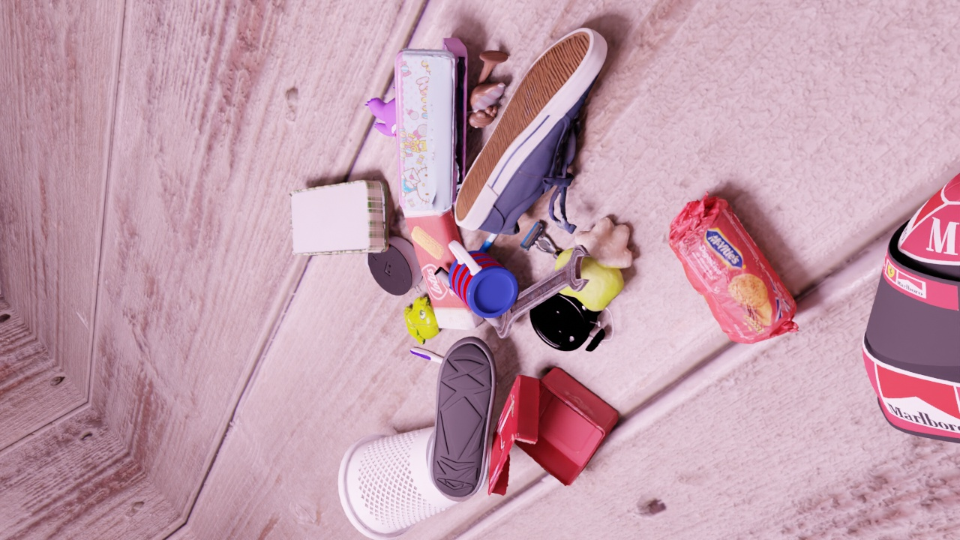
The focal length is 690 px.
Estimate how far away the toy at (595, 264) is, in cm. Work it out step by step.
Edges: (601, 217), (601, 311)
Physical size ≈ 11.8 cm
Size in the image = 311 − 217 = 94 px
Distance from the camera = focal length × physical size ÷ size in the image = 690 × 11.8 ÷ 94 = 86.6 cm
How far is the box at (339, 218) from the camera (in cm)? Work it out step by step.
Edges: (291, 218), (387, 218)
Physical size ≈ 15.6 cm
Size in the image = 387 − 291 = 96 px
Distance from the camera = focal length × physical size ÷ size in the image = 690 × 15.6 ÷ 96 = 112.1 cm
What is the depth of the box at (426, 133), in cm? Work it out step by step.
Edges: (426, 49), (427, 215)
Physical size ≈ 21.6 cm
Size in the image = √((427 − 426)² + (215 − 49)²) = 166 px
Distance from the camera = focal length × physical size ÷ size in the image = 690 × 21.6 ÷ 166 = 89.8 cm
